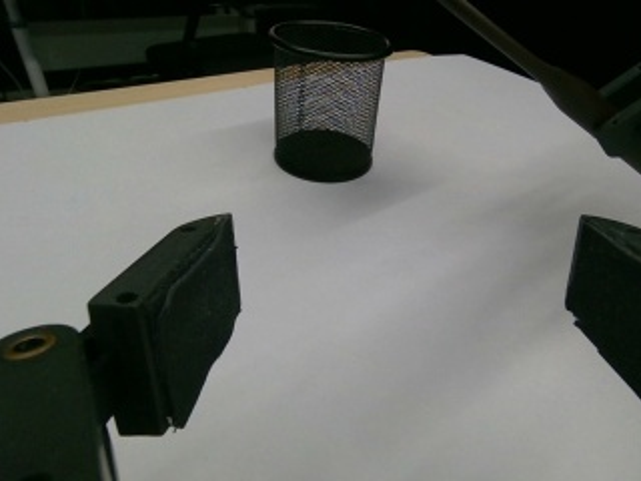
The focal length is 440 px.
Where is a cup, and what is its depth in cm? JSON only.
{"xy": [331, 55], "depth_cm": 28.0}
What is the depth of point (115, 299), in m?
0.066
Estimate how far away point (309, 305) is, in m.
0.243
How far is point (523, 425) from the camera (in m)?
0.202
